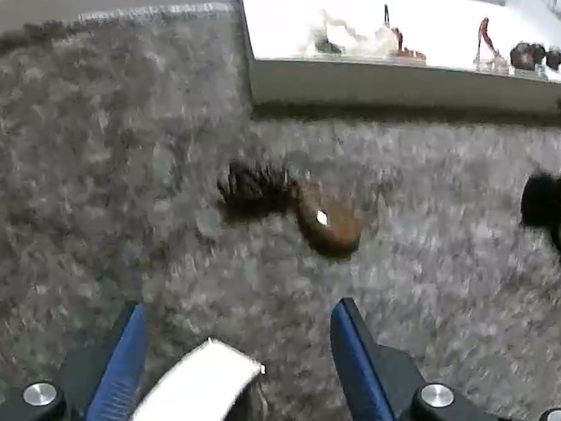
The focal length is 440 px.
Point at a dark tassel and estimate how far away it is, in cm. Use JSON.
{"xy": [259, 189], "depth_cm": 20.2}
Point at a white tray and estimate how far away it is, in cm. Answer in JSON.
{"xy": [438, 5], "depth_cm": 40.6}
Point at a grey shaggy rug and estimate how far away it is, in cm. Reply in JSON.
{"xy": [36, 183], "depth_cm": 21.9}
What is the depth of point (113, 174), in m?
0.22
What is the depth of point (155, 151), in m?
0.24
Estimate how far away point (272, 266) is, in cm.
18.5
